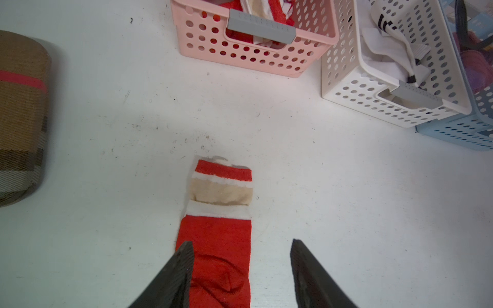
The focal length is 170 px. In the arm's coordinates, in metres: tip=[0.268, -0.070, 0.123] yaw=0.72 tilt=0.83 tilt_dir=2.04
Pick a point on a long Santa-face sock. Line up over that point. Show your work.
Long Santa-face sock: pixel (216, 222)
Where the gripper would land: (219, 231)
Offset right in the picture ≈ -0.003 m
Offset up in the picture ≈ 0.009 m
Picture right, in the arm's axes = (cos(yaw), sin(yaw)) = (cos(0.72), sin(0.72)) = (0.752, 0.659)
Picture up, in the arm's axes = (-sin(yaw), cos(yaw)) = (-0.659, 0.752)
Move = offset right × picture right + offset up × picture up = -0.003 × (0.752, 0.659) + 0.009 × (-0.659, 0.752) = (-0.008, 0.005) m
Target = tip + move = (0.268, -0.070) + (-0.008, 0.005) = (0.260, -0.065) m
Length of the move = √((-0.008)² + 0.005²) = 0.009 m
Already lined up (within 0.02 m)? 0.009 < 0.02, so yes
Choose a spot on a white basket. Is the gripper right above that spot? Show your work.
White basket: pixel (353, 84)
Where the gripper would land: (219, 231)
Offset right in the picture ≈ 0.182 m
Offset up in the picture ≈ 0.183 m
Picture right, in the arm's axes = (cos(yaw), sin(yaw)) = (cos(0.72), sin(0.72)) = (0.752, 0.659)
Picture up, in the arm's axes = (-sin(yaw), cos(yaw)) = (-0.659, 0.752)
Move = offset right × picture right + offset up × picture up = 0.182 × (0.752, 0.659) + 0.183 × (-0.659, 0.752) = (0.016, 0.258) m
Target = tip + move = (0.268, -0.070) + (0.016, 0.258) = (0.284, 0.188) m
Length of the move = √(0.016² + 0.258²) = 0.258 m
Lined up (within 0.02 m)? 0.258 ≥ 0.02, so no
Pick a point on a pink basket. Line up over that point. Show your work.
Pink basket: pixel (199, 17)
Where the gripper would land: (219, 231)
Offset right in the picture ≈ -0.037 m
Offset up in the picture ≈ 0.209 m
Picture right, in the arm's axes = (cos(yaw), sin(yaw)) = (cos(0.72), sin(0.72)) = (0.752, 0.659)
Picture up, in the arm's axes = (-sin(yaw), cos(yaw)) = (-0.659, 0.752)
Move = offset right × picture right + offset up × picture up = -0.037 × (0.752, 0.659) + 0.209 × (-0.659, 0.752) = (-0.166, 0.133) m
Target = tip + move = (0.268, -0.070) + (-0.166, 0.133) = (0.102, 0.063) m
Length of the move = √((-0.166)² + 0.133²) = 0.213 m
Already lined up (within 0.02 m)? 0.213 ≥ 0.02, so no
